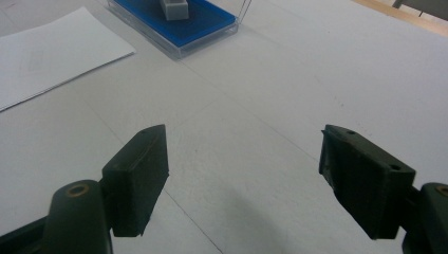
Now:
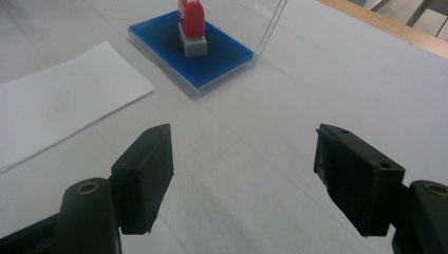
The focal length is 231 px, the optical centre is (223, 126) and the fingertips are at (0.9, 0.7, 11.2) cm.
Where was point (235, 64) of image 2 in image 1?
[217, 26]
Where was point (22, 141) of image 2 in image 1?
out of view
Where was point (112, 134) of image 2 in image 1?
[90, 92]
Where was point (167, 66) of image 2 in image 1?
[147, 29]
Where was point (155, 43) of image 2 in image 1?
[136, 9]
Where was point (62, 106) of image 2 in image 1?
[36, 66]
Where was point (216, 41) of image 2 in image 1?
[197, 7]
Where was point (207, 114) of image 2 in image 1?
[190, 74]
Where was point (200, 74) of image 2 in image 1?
[181, 35]
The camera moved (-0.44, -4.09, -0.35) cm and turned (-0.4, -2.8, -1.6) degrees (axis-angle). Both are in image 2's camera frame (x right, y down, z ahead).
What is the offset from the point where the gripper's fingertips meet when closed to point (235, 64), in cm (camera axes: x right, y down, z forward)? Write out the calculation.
In image 1: (217, 26)
Lens distortion: small
With the camera's turn undone = (217, 26) rotated by (0.4, 2.8, 1.6) degrees = (231, 24)
Shift in y = 24 − 64 = -40 px
Pixels from centre = 24 − 126 = -102 px
Depth = (focal length × move down − pixels from centre × move ahead) / shift = (231 × (-4.09) − (-102) × (-0.35)) / (-40) = (-944.79 − 35.7) / (-40) = -980.49 / (-40) = 24.5 cm
Right of the camera = (x − centre x) × depth / focal length = (235 − 223) × 24.5 / 231 = 1.3 cm
Down from the camera = (y − centre y) × depth / focal length = (64 − 126) × 24.5 / 231 = -6.6 cm
Offset = (right, down, depth) − fingertips = (1.3, -6.6, 24.5) − (0.9, 0.7, 11.2) = (0.4, -7.3, 13.3) cm
Between the fingers? no
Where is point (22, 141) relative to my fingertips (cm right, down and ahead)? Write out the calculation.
In image 1: out of view, so can't triangulate
Depth by eye ≈ 19.0 cm
Right of the camera ≈ -16.7 cm
Down from the camera ≈ 1.2 cm
Offset = (right, down, depth) − fingertips = (-16.7, 1.2, 19.0) − (0.9, 0.7, 11.2) = (-17.6, 0.5, 7.8) cm
Between the fingers? no
